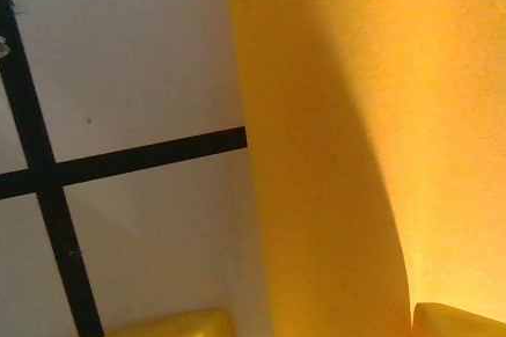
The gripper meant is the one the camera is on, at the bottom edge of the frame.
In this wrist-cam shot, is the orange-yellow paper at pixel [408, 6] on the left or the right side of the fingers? right
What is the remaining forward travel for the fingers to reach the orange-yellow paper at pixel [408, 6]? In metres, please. 0.024
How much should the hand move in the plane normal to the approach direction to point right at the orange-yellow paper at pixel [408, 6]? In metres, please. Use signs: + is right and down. (0.018, -0.059)
